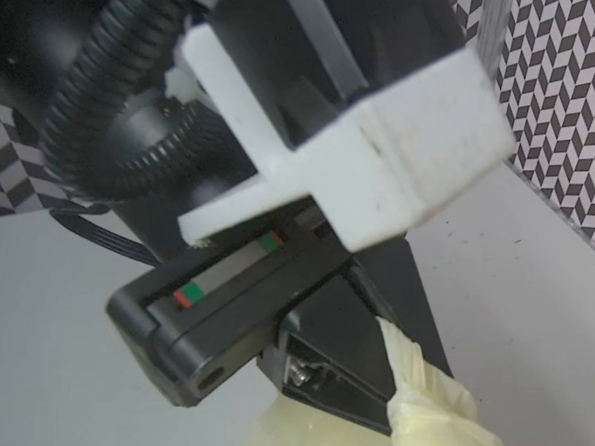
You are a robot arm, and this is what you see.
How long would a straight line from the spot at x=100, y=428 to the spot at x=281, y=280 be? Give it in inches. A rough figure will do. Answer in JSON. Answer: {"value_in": 15}
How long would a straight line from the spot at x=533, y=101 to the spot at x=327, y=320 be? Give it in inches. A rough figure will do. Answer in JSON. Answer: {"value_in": 27}
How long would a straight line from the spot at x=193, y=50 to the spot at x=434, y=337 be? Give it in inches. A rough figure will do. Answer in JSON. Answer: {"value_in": 4}
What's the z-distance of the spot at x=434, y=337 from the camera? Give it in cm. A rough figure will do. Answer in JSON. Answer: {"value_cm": 14}
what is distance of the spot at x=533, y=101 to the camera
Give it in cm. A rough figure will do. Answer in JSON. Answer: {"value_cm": 69}
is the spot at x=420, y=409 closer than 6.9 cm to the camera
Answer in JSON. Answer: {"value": false}
